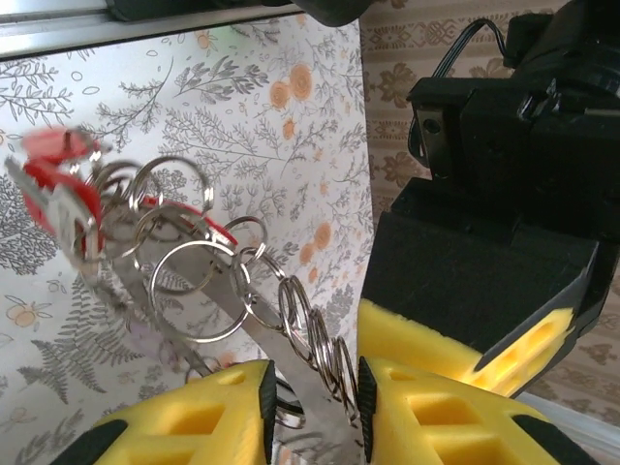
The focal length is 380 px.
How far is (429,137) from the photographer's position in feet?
0.414

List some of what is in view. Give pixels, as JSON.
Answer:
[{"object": "keyring", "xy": [294, 302]}]

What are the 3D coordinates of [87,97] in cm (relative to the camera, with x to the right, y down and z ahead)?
(-15.1, -9.0, 25.1)

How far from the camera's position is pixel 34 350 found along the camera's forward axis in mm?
253

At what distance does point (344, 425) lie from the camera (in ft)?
0.385

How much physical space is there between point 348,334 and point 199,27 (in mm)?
514

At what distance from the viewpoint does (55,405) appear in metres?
0.271

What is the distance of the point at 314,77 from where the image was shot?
44.5 centimetres

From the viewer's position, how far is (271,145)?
1.335ft

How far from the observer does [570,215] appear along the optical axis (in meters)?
0.103

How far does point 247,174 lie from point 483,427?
1.150 ft

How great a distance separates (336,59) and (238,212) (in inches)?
9.49

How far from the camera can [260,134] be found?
390mm

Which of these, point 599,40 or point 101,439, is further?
point 599,40

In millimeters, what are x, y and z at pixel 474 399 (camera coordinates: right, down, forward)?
(30, 31, 69)

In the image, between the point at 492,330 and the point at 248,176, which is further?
the point at 248,176

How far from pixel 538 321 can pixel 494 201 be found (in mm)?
41

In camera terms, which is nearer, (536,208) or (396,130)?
(536,208)
